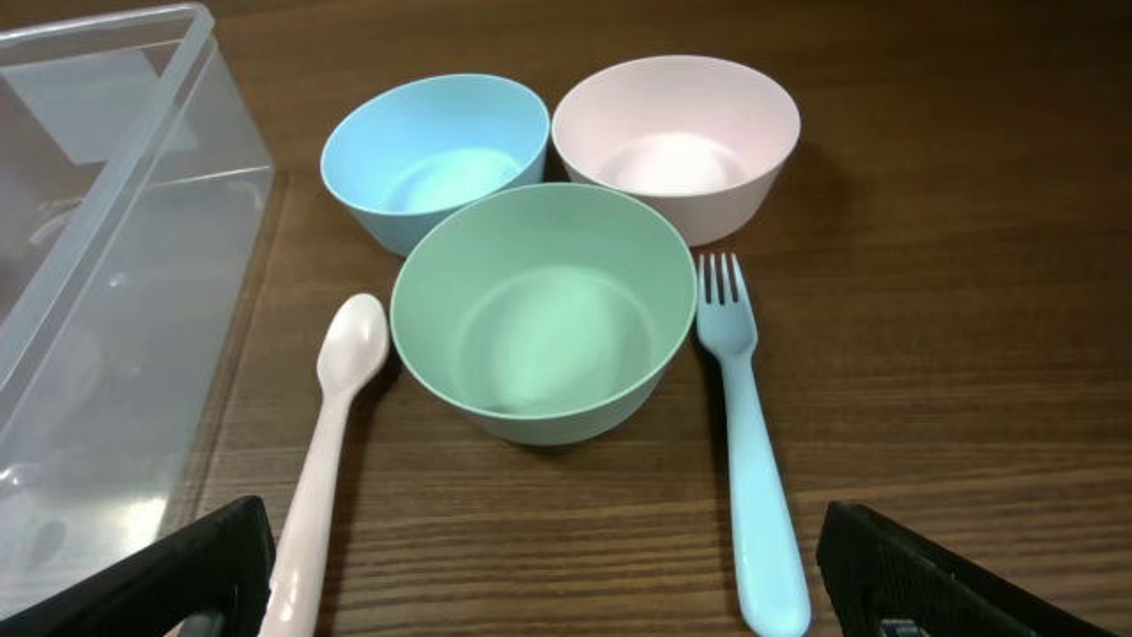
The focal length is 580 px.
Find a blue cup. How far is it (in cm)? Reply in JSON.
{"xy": [437, 144], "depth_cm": 35.1}
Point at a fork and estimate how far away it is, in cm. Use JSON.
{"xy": [768, 560], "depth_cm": 19.0}
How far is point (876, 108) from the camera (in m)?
0.349
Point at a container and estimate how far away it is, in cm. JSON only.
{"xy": [135, 160], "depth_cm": 22.5}
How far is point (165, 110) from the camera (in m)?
0.248
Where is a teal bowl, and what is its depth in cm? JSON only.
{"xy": [543, 303], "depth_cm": 27.9}
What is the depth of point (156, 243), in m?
0.241
